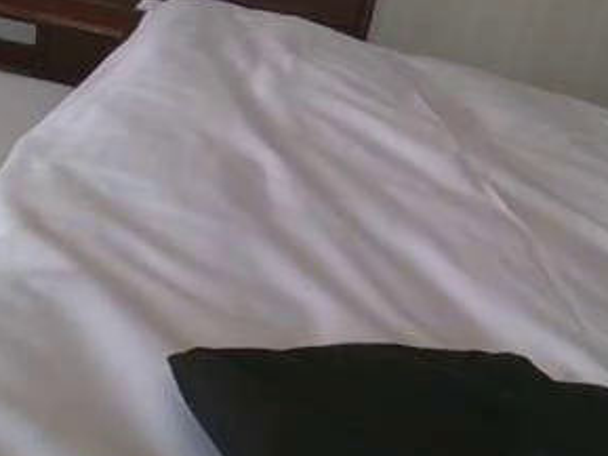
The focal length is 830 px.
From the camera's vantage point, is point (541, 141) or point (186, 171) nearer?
point (186, 171)

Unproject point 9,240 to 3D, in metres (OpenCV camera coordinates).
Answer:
(-0.157, 0.007, 0.445)

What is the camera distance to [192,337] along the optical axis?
38.7 centimetres

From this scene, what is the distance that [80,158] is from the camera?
0.633 m

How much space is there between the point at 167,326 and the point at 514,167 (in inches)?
22.78

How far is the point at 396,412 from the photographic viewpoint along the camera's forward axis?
14.11 inches

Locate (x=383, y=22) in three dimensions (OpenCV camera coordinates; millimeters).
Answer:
(328, -834, 3518)

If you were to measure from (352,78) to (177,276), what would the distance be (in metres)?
0.707

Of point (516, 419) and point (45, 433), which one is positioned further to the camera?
point (516, 419)

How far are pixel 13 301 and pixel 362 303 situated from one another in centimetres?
19.8

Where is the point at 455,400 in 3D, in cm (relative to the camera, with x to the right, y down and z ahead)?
(7.0, 8.0, 37.9)

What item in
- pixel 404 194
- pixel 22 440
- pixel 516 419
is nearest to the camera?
pixel 22 440

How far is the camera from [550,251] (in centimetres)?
63.5

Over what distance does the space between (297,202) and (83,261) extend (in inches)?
8.52

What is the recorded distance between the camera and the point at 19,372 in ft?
1.041

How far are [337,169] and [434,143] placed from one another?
0.568ft

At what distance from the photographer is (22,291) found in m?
0.377

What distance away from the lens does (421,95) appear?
1124 mm

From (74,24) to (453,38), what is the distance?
90.37 inches

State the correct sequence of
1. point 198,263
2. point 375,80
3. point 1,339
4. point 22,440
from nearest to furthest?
1. point 22,440
2. point 1,339
3. point 198,263
4. point 375,80

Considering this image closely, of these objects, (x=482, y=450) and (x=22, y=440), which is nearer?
(x=22, y=440)

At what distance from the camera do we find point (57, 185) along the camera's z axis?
55.7 cm

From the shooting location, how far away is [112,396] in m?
0.322
